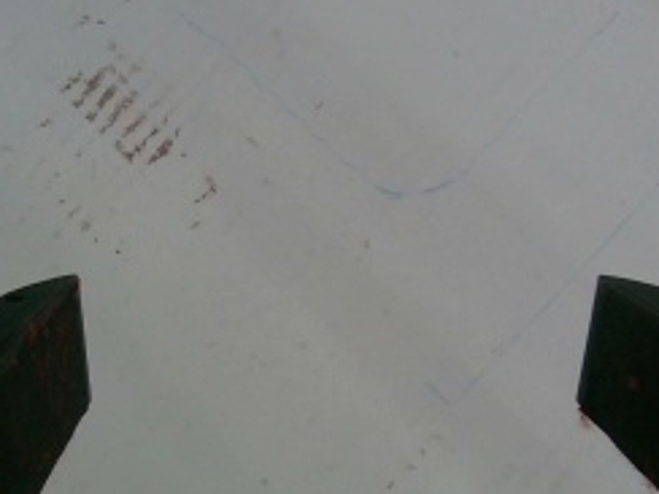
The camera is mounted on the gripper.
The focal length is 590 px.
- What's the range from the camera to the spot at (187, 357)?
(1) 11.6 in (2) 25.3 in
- (1)
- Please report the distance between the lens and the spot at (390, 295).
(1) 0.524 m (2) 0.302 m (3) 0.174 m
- (2)
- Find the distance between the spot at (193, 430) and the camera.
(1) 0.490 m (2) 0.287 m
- (2)
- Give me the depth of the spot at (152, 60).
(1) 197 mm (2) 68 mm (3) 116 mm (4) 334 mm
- (4)
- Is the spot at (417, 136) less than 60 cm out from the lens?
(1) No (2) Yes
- (2)
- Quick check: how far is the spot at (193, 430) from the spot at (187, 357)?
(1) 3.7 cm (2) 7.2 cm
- (1)
